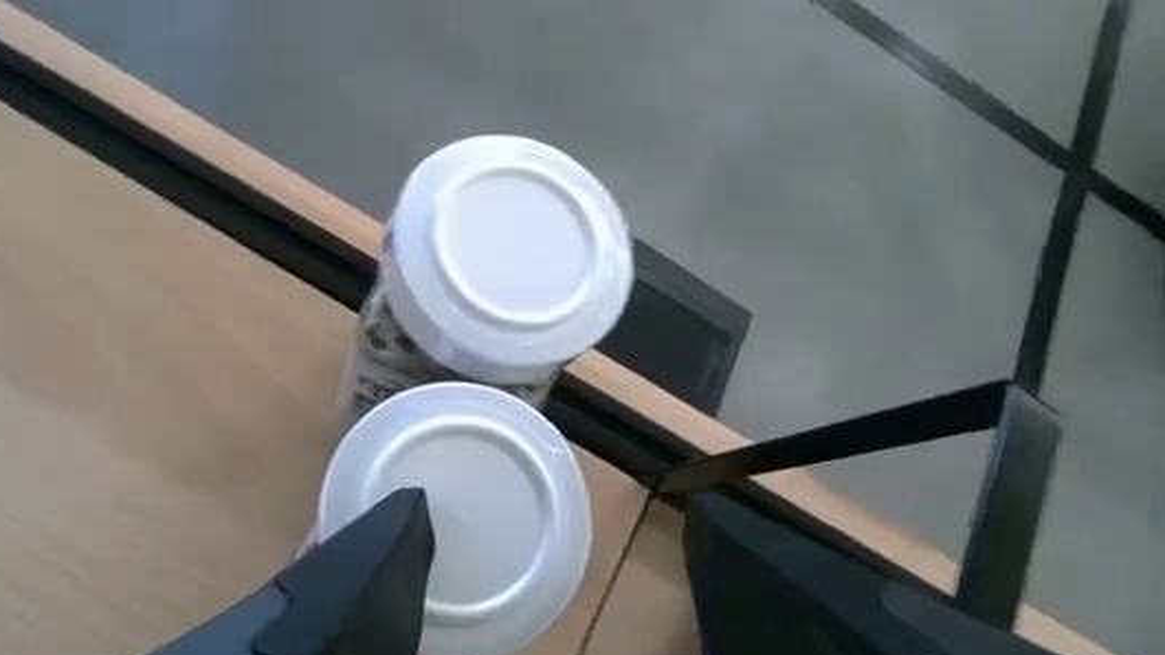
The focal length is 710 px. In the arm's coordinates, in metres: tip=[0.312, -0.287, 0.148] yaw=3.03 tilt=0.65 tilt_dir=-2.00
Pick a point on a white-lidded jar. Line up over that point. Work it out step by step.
White-lidded jar: at (502, 293)
Where the gripper would land: (545, 524)
Offset right in the picture ≈ -0.007 m
Offset up in the picture ≈ 0.039 m
Picture right, in the arm's axes = (cos(yaw), sin(yaw)) = (cos(3.03), sin(3.03)) = (-0.994, 0.111)
Picture up, in the arm's axes = (-sin(yaw), cos(yaw)) = (-0.111, -0.994)
Move = offset right · picture right + offset up · picture up = -0.007 · (-0.994, 0.111) + 0.039 · (-0.111, -0.994) = (0.003, -0.040) m
New position = tip + move = (0.312, -0.287) + (0.003, -0.040) = (0.315, -0.327) m
Distance to move = √(0.003² + (-0.040)²) = 0.040 m
Already lined up (within 0.02 m)? 0.040 ≥ 0.02, so no
